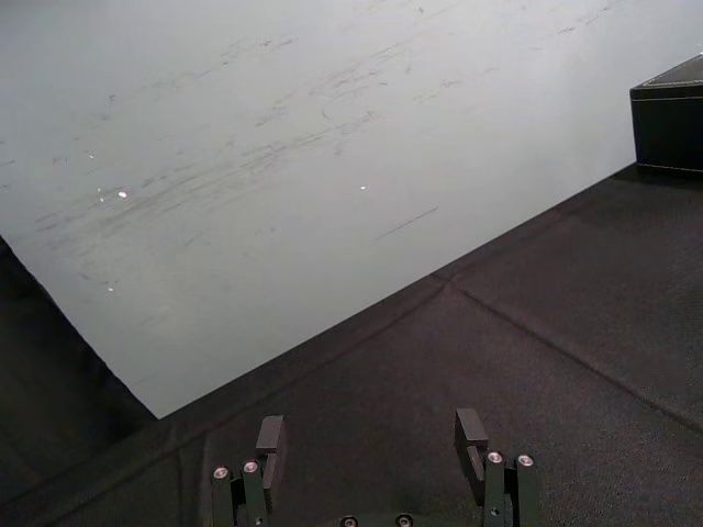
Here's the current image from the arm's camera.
How far back from the lens is the spot at (601,158), in cm? Answer: 76.5cm
Quick one: the spot at (549,251) or the spot at (151,389), which is farther out from the camera? Answer: The spot at (151,389)
Measure the straight-line distance from the spot at (337,268) to the spot at (151,389). (Unit: cm) Answer: 34.2cm
